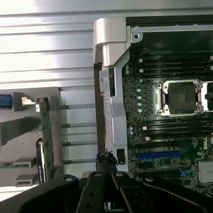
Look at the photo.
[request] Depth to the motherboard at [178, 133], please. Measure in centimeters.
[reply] It's about 37.1 centimeters away.
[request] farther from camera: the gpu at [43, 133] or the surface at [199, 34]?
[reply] It would be the gpu at [43, 133].
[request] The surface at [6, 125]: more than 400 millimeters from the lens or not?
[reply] no
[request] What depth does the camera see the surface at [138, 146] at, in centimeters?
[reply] 36.6 centimeters, roughly.
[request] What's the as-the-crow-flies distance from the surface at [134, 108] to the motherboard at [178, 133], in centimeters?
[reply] 10.7 centimeters
